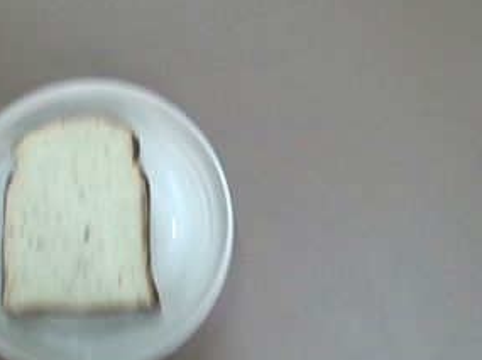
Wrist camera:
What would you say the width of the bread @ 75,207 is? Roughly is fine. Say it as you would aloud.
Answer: Ten centimetres
